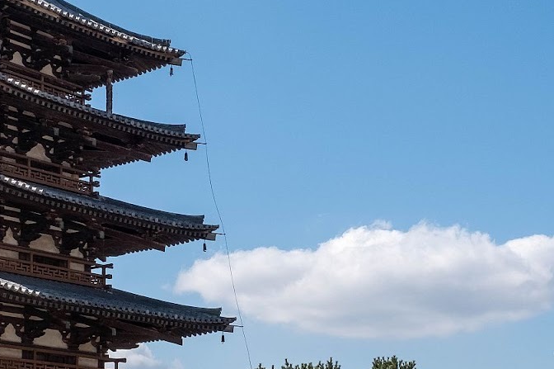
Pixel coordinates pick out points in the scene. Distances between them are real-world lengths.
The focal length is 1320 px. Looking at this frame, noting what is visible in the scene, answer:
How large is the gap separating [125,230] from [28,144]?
4.30 m

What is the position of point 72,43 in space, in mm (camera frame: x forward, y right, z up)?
(43936, -6847, 4710)

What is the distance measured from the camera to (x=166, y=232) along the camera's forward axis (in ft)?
143

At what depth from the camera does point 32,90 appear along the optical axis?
39932 mm

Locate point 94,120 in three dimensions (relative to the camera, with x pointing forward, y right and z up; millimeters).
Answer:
(42388, -5879, 2043)

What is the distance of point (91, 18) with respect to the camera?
1748 inches

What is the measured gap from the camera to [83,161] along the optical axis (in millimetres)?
44403

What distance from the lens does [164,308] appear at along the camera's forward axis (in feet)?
140

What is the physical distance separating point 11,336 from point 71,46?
10327mm

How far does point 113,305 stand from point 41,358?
8.84 feet

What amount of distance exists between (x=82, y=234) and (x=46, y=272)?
2.01 m

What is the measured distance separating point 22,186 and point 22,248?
2.81 metres

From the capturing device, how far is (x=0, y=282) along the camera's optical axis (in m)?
36.7

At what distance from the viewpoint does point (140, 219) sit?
4224 cm

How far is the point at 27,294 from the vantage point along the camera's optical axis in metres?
37.1

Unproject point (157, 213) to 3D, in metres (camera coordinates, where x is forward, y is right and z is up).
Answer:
(43.84, -3.96, -0.96)

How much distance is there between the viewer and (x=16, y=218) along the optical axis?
4047 cm

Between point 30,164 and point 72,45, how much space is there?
4.65 m
